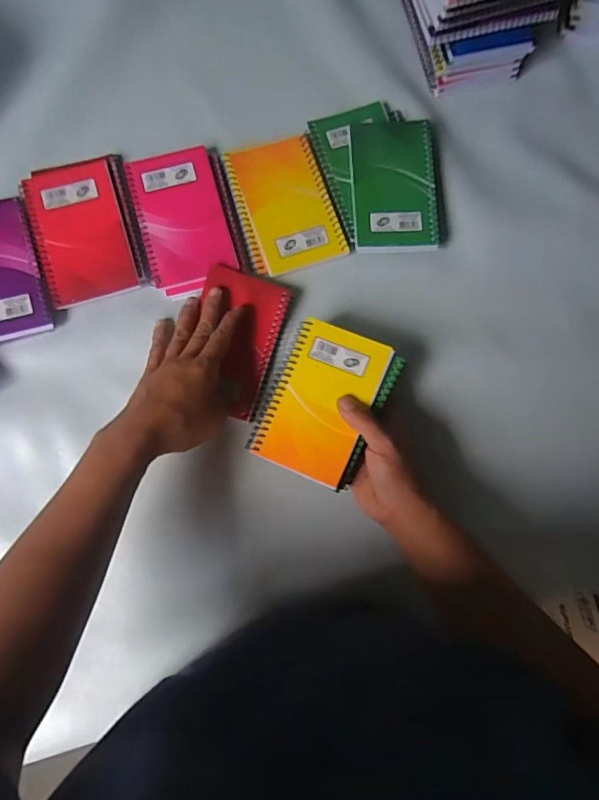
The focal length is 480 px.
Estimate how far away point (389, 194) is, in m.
0.473
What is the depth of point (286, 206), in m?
0.471
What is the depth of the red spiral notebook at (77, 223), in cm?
46.0
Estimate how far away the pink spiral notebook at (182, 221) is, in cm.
46.7
